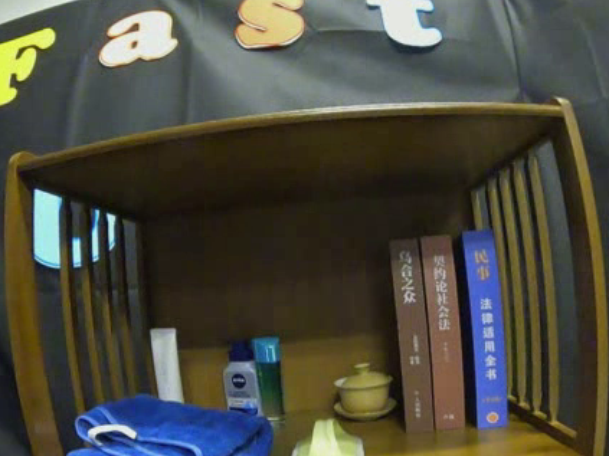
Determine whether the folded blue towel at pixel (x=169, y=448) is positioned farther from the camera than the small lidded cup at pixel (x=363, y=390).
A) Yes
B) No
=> B
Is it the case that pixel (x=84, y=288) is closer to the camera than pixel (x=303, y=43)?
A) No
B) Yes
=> B
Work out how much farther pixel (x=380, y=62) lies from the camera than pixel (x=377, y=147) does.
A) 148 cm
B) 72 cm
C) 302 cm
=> B
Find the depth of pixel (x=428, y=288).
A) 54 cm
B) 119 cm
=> A
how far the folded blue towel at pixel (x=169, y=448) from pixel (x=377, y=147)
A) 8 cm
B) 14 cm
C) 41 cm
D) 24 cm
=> C
